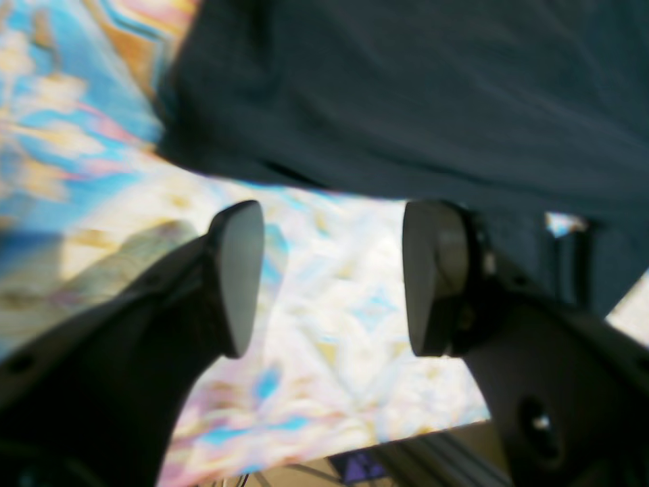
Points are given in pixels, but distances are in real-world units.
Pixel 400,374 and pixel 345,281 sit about 7.7 centimeters from each other.
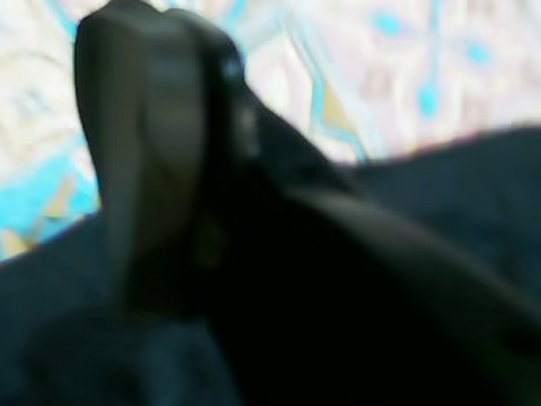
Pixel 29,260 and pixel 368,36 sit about 15.4 centimeters from each other.
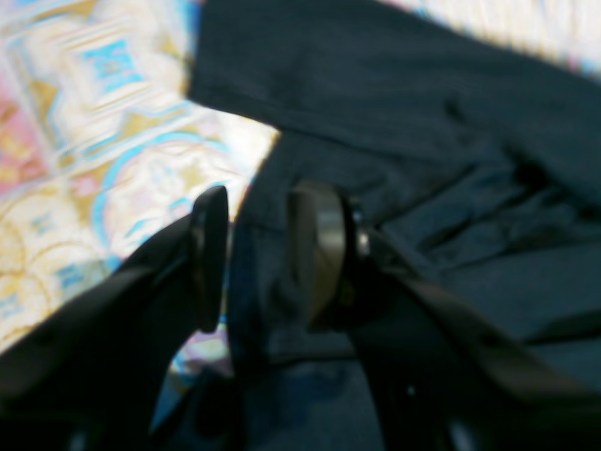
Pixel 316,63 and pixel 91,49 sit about 12.8 centimeters from each other.
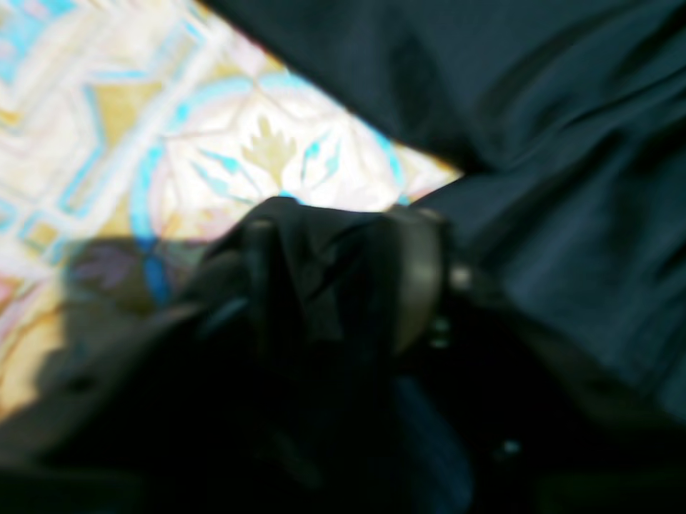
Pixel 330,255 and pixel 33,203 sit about 7.5 centimeters from each other.
